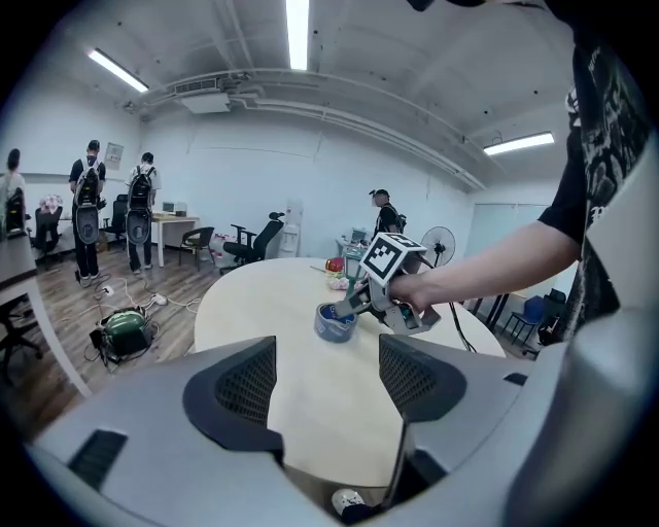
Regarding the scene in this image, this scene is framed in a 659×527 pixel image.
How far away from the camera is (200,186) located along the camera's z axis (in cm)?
236.5

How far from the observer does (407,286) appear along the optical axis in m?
0.215

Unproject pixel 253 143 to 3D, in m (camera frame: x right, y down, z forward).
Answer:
(-1.407, -2.261, 2.349)

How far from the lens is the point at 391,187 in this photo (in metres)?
2.907

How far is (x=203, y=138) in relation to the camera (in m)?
2.118

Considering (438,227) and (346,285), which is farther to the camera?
(438,227)

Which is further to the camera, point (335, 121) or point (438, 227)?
point (438, 227)

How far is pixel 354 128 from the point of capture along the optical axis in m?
2.215

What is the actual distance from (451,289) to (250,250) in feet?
7.900

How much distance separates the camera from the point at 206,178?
2352mm

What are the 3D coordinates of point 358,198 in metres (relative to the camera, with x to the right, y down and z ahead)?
(0.588, -1.268, 2.869)

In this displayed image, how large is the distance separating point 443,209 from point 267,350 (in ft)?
14.458

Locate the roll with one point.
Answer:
[336, 322]

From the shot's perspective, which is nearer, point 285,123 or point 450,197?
point 285,123

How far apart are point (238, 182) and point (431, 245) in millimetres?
3979

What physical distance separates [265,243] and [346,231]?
152.4 cm

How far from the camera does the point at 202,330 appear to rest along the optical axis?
0.238m

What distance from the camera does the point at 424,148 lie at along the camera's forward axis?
7.382 feet
